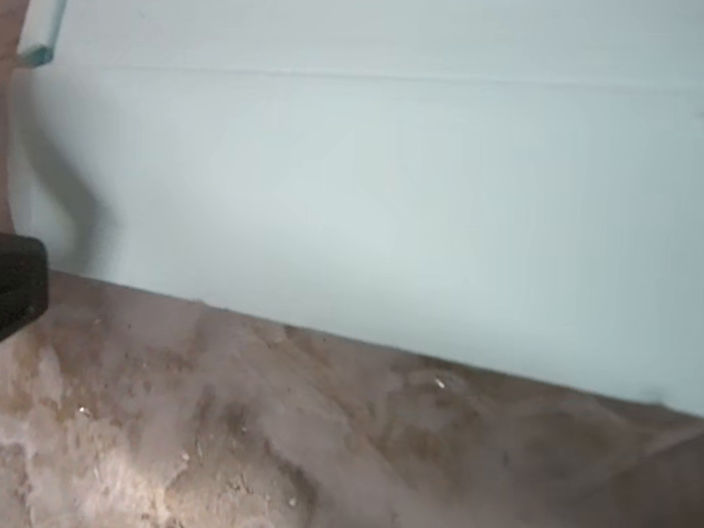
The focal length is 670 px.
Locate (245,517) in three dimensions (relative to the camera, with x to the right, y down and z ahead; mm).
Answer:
(-24, 50, 145)

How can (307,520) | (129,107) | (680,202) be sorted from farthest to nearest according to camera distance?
(307,520) → (129,107) → (680,202)

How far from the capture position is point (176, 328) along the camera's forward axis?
0.155 m

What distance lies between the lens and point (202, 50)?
0.382ft

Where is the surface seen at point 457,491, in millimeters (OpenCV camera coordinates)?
(18, 39, 135)

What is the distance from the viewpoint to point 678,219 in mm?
100

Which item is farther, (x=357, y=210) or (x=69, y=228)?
(x=69, y=228)

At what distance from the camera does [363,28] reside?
0.109 metres

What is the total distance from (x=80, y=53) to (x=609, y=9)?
9.3cm

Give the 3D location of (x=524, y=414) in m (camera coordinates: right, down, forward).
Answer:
(0.030, 0.025, 0.133)

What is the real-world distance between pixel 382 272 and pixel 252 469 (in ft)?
0.194

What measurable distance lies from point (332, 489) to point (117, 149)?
7.6cm

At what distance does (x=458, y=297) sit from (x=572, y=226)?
1.9cm

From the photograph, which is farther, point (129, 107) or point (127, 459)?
point (127, 459)

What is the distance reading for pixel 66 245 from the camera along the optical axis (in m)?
0.132

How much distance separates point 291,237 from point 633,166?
5.2 centimetres

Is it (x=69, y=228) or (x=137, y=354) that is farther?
(x=137, y=354)

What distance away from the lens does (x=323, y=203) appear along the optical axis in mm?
111

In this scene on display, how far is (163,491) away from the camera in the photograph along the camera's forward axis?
0.494 ft

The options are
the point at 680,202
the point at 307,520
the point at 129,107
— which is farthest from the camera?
the point at 307,520

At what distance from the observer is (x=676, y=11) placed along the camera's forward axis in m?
0.099

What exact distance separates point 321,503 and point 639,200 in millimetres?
81

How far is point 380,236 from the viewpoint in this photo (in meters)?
0.109
